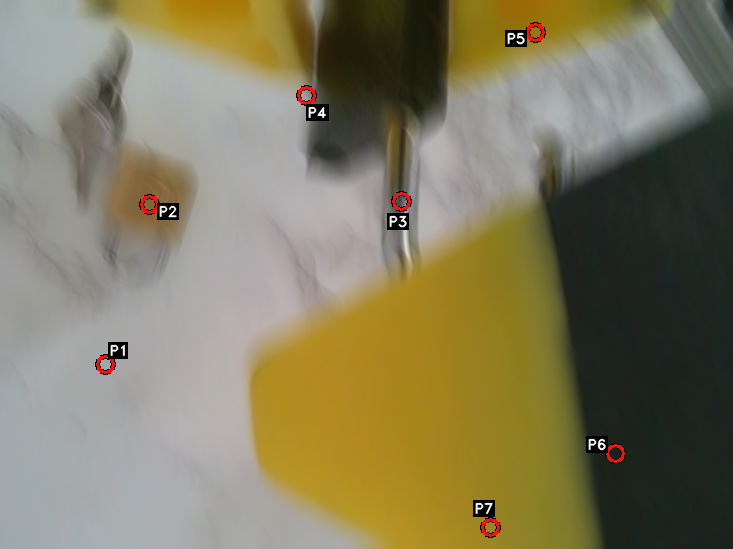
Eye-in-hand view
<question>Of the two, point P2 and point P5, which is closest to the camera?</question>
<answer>Point P5 sits closer.</answer>
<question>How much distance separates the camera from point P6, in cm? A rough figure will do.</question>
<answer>About 4cm from the camera.</answer>
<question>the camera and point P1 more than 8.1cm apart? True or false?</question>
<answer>true</answer>
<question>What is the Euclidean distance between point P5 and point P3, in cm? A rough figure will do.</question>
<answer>3cm</answer>
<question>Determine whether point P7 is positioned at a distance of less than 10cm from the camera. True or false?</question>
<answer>true</answer>
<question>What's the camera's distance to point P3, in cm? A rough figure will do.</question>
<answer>Somewhere near 7cm.</answer>
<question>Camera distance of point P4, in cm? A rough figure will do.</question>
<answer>It's 20cm away.</answer>
